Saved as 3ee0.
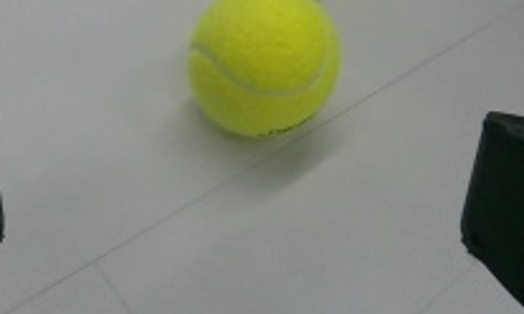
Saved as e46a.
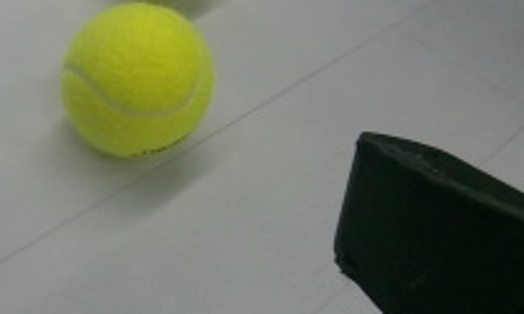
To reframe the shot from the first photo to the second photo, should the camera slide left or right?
right

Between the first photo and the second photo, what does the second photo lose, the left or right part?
left

